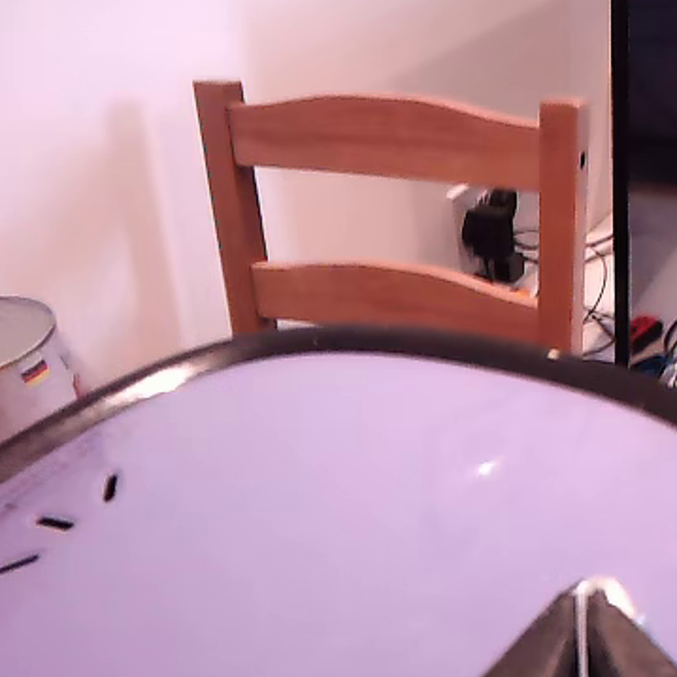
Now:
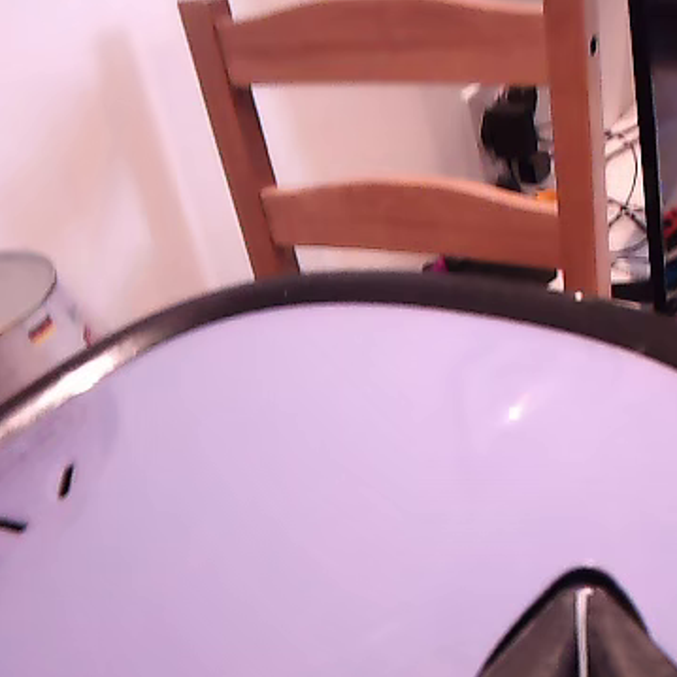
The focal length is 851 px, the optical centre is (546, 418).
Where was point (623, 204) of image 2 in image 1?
[590, 309]
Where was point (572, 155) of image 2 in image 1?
[555, 256]
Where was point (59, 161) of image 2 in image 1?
[59, 219]
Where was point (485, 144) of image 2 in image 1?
[465, 242]
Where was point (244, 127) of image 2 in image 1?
[243, 202]
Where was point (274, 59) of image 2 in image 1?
[280, 144]
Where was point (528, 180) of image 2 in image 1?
[503, 279]
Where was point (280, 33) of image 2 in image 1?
[290, 121]
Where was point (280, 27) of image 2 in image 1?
[291, 116]
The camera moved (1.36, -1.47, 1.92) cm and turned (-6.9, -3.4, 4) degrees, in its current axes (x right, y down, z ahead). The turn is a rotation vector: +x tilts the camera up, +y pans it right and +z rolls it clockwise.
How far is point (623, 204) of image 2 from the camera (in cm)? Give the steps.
Match in image 1: (590, 309)
Lens distortion: small
With the camera's turn undone = (590, 309) rotated by (6.9, 3.4, -4) degrees = (631, 197)
Parallax in x = 631 - 623 = 8 px, too small to triangulate
Depth by eye ~ 98.4 cm
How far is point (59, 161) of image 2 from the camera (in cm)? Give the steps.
Match in image 1: (59, 219)
Lens distortion: small
With the camera's turn undone = (59, 219) rotated by (6.9, 3.4, -4) degrees = (93, 149)
Parallax in x = 93 - 59 = 34 px
Pixels from centre = 93 - 546 = -453 px
Depth = (focal length * move right - pixels from centre * move ahead) / parallax = (851 * 1.36 - (-453) * 1.92) / 34 = (1157.36 - (-869.76)) / 34 = 2027.12 / 34 = 59.6 cm
